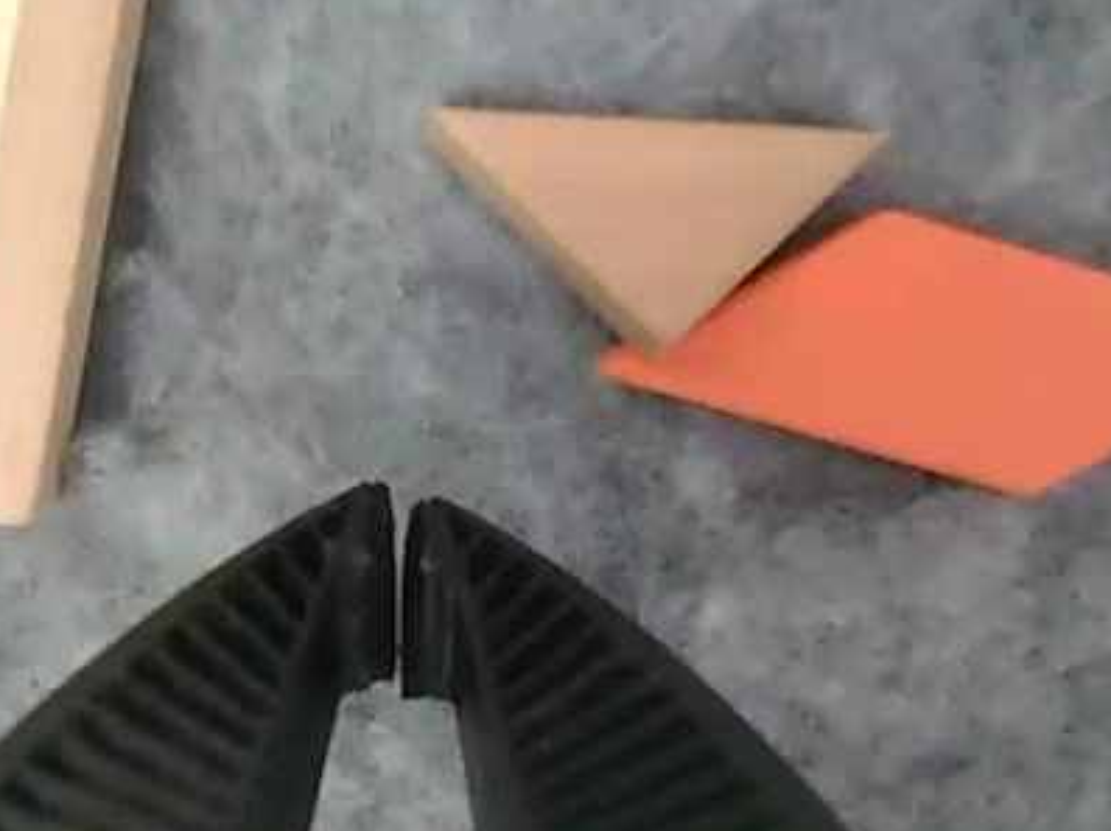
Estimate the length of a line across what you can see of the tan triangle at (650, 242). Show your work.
Real size ≈ 2.3 cm
Opposite edges: (645, 345), (656, 121)
Size in the image = sqrt((656 - 645)^2 + (345 - 121)^2) = 224 px
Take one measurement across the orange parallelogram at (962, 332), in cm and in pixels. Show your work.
Real size ≈ 2.5 cm
Opposite edges: (923, 469), (989, 240)
Size in the image = sqrt((989 - 923)^2 + (469 - 240)^2) = 238 px
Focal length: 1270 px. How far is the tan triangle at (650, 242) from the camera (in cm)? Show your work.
Distance = focal length * real size / size in the image = 1270 * 2.3 / 224 = 13.0 cm
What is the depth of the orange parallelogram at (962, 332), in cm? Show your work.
Distance = focal length * real size / size in the image = 1270 * 2.5 / 238 = 13.3 cm
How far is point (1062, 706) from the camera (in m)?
0.149
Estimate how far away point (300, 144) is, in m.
0.139
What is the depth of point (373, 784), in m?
0.148
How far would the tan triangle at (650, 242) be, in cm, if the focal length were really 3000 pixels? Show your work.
Distance = focal length * real size / size in the image = 3000 * 2.3 / 224 = 30.8 cm
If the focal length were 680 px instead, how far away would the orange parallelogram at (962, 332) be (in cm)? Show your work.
Distance = focal length * real size / size in the image = 680 * 2.5 / 238 = 7.1 cm
